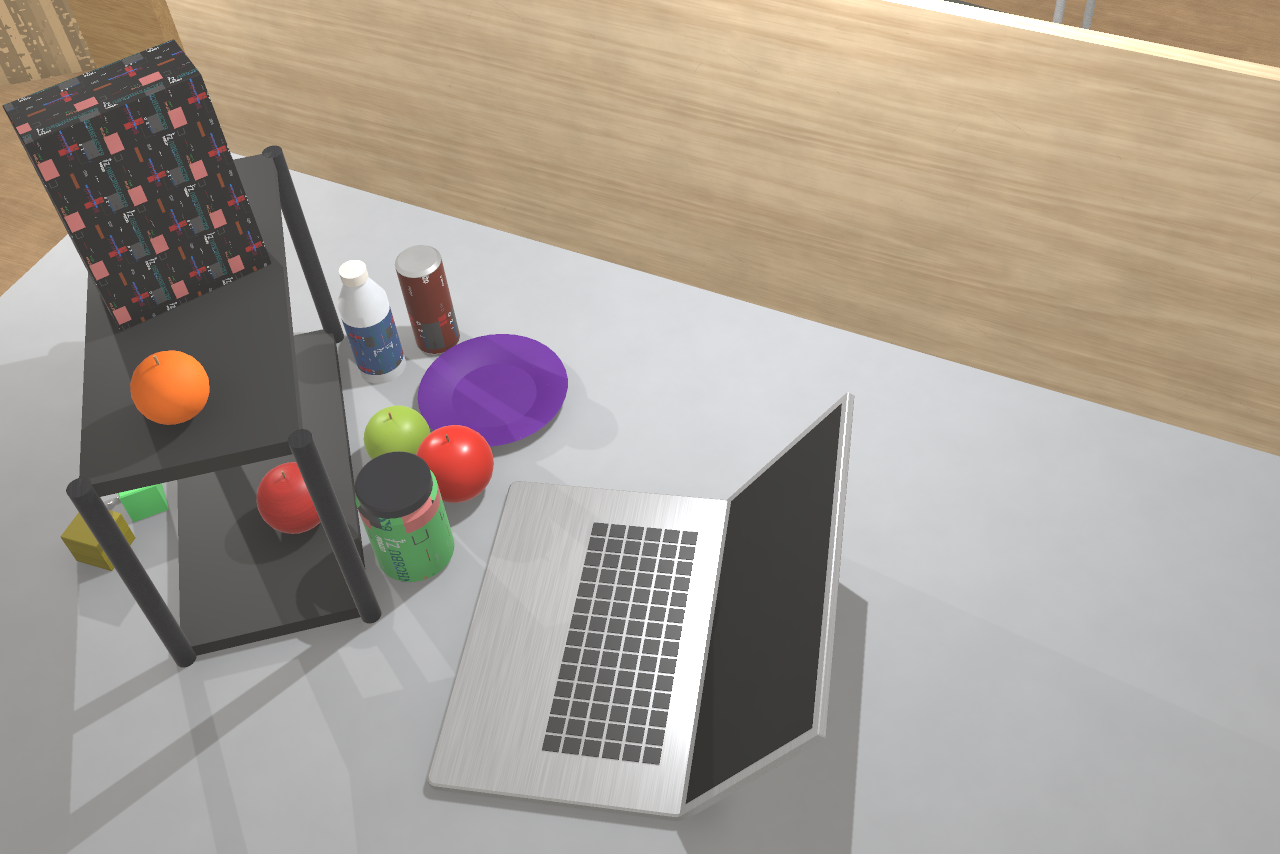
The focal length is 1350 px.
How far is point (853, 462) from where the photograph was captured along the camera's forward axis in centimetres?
146.7

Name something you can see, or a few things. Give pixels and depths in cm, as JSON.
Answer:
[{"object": "bottle", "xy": [369, 325], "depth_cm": 151.6}, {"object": "jar", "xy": [404, 516], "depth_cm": 132.1}]

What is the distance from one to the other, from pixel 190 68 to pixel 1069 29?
2.666ft

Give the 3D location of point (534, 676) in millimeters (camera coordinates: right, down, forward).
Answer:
(-102, 242, 1308)

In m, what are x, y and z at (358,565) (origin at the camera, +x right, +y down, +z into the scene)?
(-0.272, 0.134, 1.304)

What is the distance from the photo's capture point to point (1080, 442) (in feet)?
4.803

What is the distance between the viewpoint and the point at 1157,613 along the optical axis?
1322 mm

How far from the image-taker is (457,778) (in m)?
1.245

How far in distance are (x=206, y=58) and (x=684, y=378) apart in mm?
877

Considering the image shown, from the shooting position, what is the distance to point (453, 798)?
124.5 cm

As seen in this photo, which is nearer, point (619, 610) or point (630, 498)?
point (619, 610)

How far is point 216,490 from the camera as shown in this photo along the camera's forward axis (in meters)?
1.477

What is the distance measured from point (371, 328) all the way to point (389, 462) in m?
0.233

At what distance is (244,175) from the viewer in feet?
4.609

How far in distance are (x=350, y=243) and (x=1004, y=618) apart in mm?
949

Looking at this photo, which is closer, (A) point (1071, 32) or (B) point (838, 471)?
(B) point (838, 471)

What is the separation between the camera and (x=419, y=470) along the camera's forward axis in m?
1.338

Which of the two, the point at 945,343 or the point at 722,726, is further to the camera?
the point at 945,343
